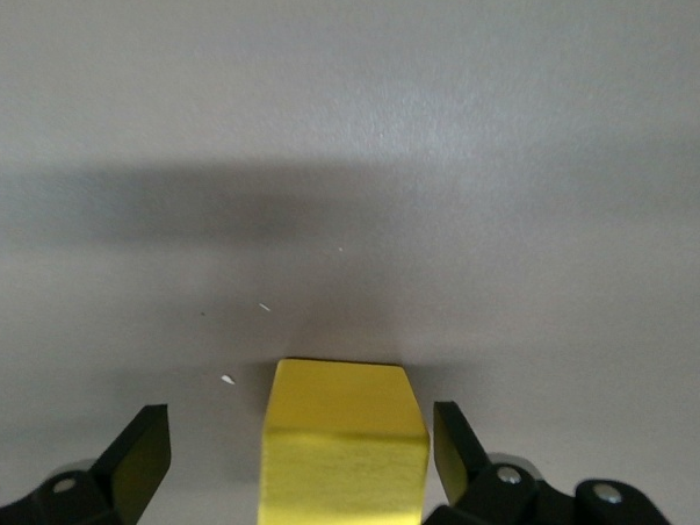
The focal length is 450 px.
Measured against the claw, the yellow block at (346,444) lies right.
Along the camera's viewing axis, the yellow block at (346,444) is 5 in out.
